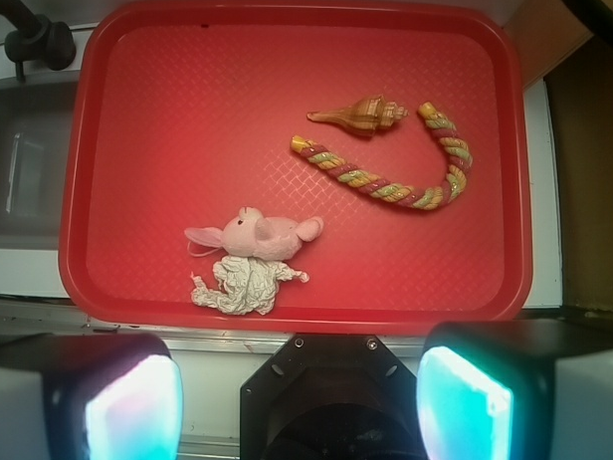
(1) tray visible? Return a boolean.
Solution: True
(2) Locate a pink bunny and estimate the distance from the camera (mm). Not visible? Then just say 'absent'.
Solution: column 259, row 235, 258 mm
